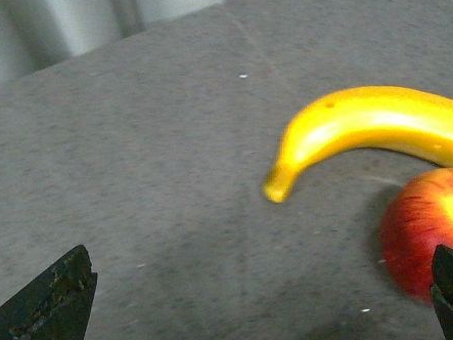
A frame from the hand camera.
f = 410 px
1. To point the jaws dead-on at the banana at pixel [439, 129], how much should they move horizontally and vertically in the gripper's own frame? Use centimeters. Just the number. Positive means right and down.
(12.9, 3.8)
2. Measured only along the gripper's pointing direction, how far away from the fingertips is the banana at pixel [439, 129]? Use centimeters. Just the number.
15.3
